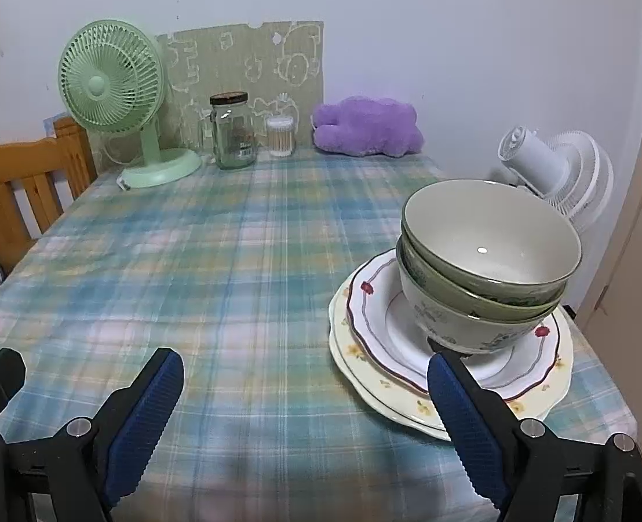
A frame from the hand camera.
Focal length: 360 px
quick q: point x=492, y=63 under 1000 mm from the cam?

yes

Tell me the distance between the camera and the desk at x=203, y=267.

roughly 393 mm

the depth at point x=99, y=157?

roughly 714 mm

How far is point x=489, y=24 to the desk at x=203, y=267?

roughly 800 mm

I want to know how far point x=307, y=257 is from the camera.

roughly 408 mm

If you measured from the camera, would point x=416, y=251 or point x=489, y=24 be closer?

point x=416, y=251

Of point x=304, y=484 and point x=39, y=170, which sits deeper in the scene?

point x=39, y=170

